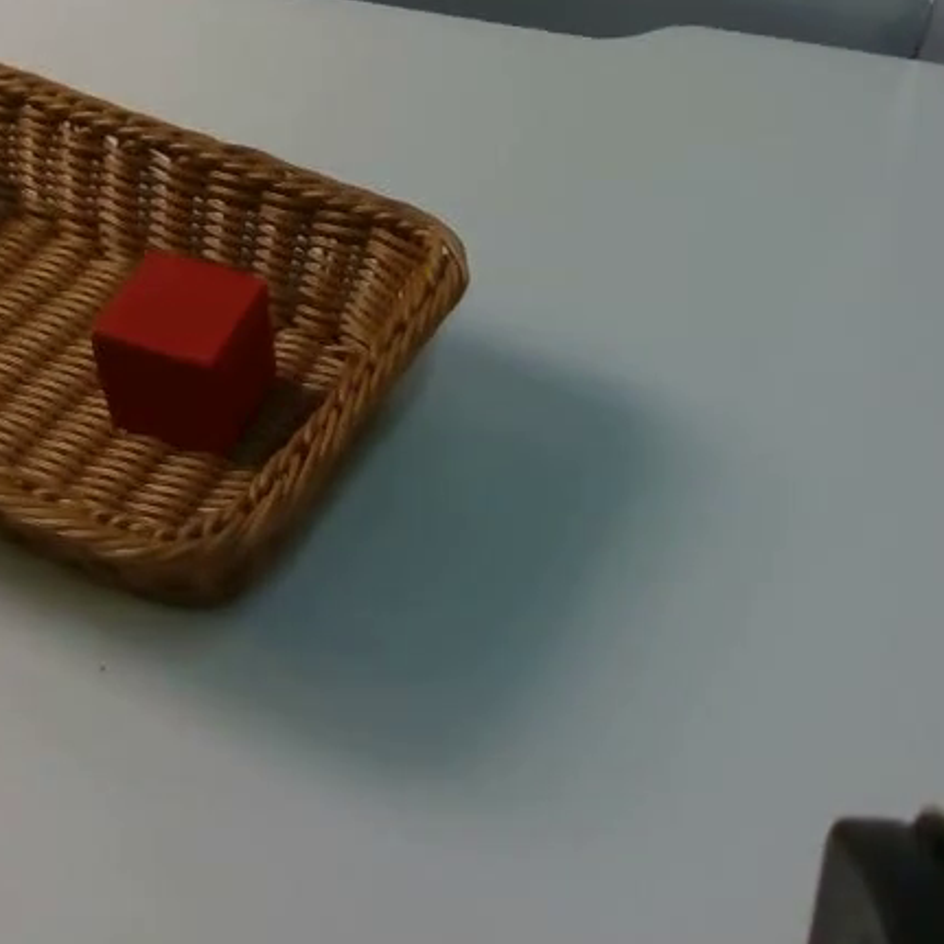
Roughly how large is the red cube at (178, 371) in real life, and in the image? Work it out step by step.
Physical size ≈ 6.9 cm
Edge pixels: (162, 438), (205, 264)
Size in pixels = √((205 − 162)² + (438 − 264)²) = 179 px
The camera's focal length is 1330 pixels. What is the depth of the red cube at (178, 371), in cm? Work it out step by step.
Depth = focal length × physical size ÷ size in pixels = 1330 × 6.9 ÷ 179 = 51.3 cm
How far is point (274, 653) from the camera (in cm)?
47.2
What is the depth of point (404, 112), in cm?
68.5
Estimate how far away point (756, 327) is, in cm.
59.3
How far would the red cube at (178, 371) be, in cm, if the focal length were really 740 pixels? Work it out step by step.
Depth = focal length × physical size ÷ size in pixels = 740 × 6.9 ÷ 179 = 28.5 cm
